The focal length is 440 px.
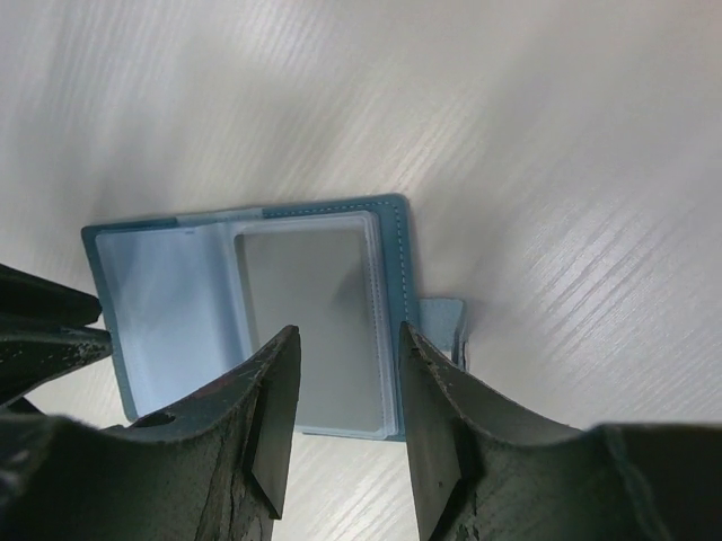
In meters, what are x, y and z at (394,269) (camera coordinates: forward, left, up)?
(0.168, -0.013, 0.002)

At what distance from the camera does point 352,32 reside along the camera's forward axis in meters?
0.15

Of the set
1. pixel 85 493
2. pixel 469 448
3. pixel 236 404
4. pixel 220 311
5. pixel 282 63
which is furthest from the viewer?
pixel 220 311

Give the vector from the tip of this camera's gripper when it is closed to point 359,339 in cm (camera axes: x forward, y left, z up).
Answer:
(2.8, -0.3, -0.6)

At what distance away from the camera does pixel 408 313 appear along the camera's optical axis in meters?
0.17

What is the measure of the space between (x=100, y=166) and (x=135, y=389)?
0.363 ft

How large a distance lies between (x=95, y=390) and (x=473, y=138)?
0.772 feet

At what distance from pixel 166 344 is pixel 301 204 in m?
0.10

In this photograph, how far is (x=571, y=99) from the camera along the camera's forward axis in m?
0.14

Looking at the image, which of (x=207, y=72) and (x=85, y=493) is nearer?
(x=85, y=493)

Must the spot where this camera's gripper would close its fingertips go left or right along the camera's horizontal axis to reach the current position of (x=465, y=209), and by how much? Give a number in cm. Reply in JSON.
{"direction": "right", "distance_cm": 4.1}

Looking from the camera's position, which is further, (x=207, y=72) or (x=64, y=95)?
(x=64, y=95)

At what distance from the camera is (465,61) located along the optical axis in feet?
0.47

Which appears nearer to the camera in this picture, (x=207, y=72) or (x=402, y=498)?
(x=207, y=72)

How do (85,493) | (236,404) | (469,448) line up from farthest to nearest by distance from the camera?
(236,404) > (469,448) > (85,493)

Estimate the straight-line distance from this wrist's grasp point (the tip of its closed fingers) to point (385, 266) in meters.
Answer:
0.03

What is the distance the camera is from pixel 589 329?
15.5cm

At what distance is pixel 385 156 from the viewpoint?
16.0 centimetres

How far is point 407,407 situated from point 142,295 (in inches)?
5.60

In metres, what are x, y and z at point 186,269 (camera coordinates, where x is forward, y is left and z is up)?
(0.191, 0.076, 0.002)

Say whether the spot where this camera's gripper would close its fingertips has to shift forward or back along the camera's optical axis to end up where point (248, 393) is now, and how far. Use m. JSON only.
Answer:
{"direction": "back", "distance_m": 0.062}

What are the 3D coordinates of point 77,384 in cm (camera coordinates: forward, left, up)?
(24.6, 16.0, -6.2)

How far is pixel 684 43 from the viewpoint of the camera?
126mm

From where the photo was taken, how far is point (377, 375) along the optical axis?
17.8 centimetres

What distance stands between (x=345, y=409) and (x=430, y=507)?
100 mm

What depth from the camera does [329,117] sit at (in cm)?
16.3

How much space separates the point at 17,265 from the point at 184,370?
0.381ft
